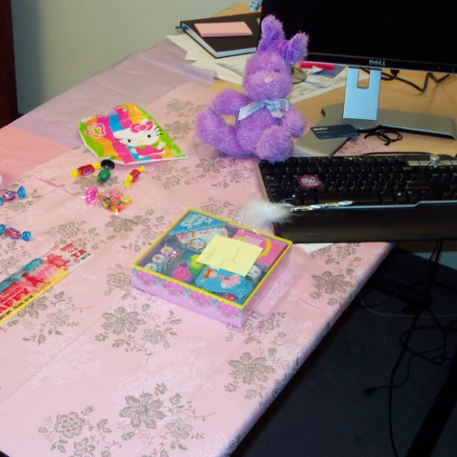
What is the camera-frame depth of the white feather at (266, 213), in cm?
112.7
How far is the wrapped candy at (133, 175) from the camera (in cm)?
121.3
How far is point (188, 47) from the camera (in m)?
1.719
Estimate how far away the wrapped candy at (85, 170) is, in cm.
121.6
